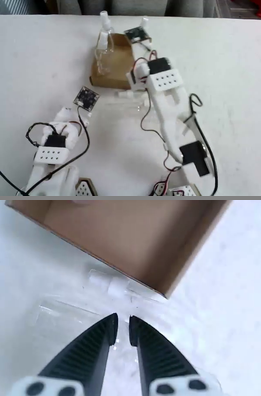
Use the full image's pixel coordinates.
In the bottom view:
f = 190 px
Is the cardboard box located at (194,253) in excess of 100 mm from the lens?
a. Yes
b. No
a. Yes
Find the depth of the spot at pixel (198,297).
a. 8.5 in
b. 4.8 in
a. 8.5 in
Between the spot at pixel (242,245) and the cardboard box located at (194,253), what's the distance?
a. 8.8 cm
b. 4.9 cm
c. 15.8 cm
a. 8.8 cm
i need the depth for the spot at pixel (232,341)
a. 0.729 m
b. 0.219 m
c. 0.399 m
b. 0.219 m
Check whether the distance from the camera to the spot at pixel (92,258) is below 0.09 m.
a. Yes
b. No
b. No
